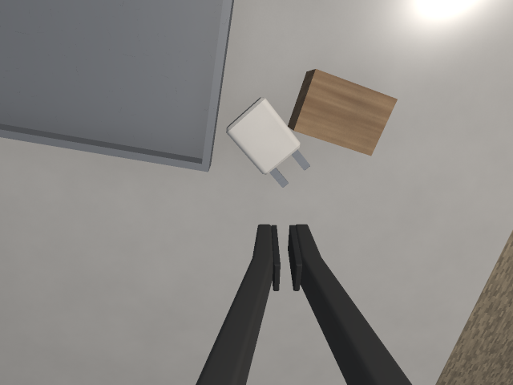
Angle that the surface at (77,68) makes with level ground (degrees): 0
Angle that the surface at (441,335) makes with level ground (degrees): 0
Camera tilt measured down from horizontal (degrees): 69
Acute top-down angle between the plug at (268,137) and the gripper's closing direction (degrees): 50
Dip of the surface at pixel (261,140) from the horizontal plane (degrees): 0
